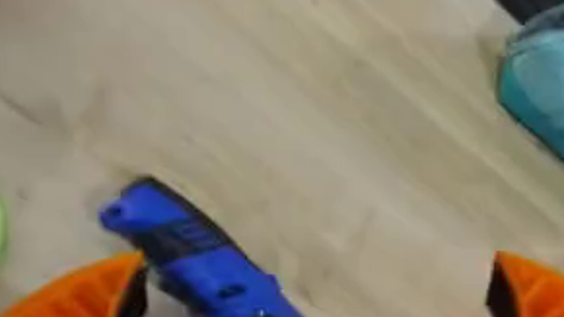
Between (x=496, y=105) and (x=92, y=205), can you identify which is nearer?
(x=92, y=205)

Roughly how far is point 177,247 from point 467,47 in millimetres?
310

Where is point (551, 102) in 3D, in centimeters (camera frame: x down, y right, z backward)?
(-4.4, 21.4, -56.6)

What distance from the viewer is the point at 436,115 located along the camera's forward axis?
56.9 centimetres

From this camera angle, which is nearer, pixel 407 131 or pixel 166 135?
pixel 166 135

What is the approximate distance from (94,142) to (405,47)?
255 mm

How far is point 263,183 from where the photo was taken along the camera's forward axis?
496 mm

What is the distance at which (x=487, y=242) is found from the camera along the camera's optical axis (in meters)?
0.567

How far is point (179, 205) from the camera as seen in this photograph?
1.420ft

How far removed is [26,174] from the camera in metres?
0.432

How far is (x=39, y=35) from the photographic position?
17.68 inches

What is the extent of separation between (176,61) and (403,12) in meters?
0.194

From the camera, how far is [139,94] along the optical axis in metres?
0.470

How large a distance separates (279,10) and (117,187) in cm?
17.5

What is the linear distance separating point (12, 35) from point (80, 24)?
0.042 meters

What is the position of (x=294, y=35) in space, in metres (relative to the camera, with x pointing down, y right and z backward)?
(-0.088, 0.009, -0.526)

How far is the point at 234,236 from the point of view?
0.480 metres

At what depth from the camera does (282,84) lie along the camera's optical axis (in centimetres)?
51.5

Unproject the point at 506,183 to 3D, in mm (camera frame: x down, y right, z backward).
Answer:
(21, 187, -587)

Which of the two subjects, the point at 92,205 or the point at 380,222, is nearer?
the point at 92,205

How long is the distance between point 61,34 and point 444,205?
1.002ft
